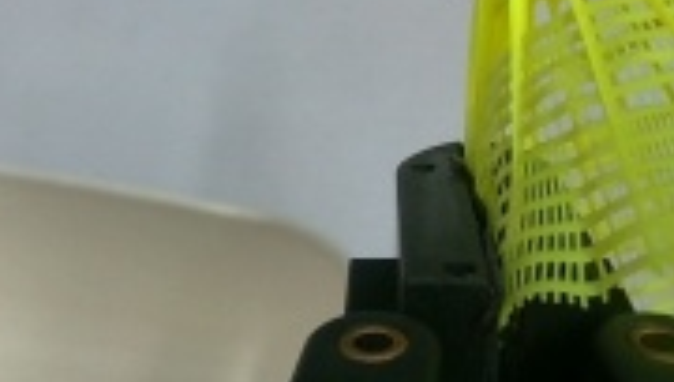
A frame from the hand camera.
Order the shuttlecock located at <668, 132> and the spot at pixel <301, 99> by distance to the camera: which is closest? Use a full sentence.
Of the shuttlecock located at <668, 132> and the spot at pixel <301, 99>, the shallower in depth is the shuttlecock located at <668, 132>.
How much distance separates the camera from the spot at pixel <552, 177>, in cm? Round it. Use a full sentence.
The distance between the lens and the spot at pixel <552, 177> is 9 cm.
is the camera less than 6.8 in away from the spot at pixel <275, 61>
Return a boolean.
false
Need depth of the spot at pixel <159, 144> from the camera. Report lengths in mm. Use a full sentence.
Looking through the camera, the spot at pixel <159, 144> is about 361 mm away.
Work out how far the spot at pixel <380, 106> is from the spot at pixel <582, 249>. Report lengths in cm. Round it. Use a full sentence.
The spot at pixel <380, 106> and the spot at pixel <582, 249> are 29 cm apart.
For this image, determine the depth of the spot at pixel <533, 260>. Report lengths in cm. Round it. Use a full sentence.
The camera is separated from the spot at pixel <533, 260> by 8 cm.
